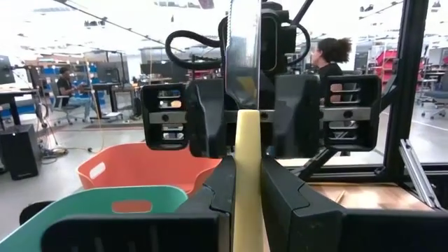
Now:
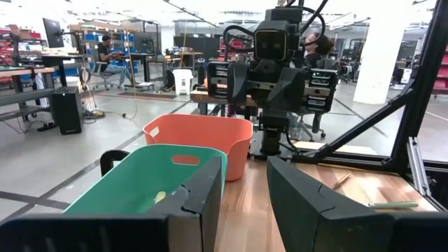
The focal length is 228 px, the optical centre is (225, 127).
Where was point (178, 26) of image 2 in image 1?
[144, 54]
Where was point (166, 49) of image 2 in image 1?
[133, 77]
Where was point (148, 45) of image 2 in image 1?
[112, 75]
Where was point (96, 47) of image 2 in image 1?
[56, 80]
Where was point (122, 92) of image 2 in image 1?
[87, 125]
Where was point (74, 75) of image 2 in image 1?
[31, 112]
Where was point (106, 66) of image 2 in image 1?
[68, 100]
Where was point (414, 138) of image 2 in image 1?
[406, 140]
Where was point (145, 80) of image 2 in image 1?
[113, 110]
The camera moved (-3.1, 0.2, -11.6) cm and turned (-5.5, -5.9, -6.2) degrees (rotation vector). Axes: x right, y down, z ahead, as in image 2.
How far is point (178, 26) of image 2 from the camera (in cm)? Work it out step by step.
Match in image 1: (144, 54)
Lens distortion: small
Without the rotation = (144, 54) rotated by (5.5, 5.9, 6.2) degrees = (177, 24)
Parallax in y = 24 − 26 = -2 px, too small to triangulate
Estimated depth ≈ 518.1 cm
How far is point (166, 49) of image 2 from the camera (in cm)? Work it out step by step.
Match in image 1: (133, 77)
Lens distortion: small
Without the rotation = (133, 77) rotated by (5.5, 5.9, 6.2) degrees = (164, 47)
Parallax in x = 164 − 166 = -2 px, too small to triangulate
Estimated depth ≈ 531.1 cm
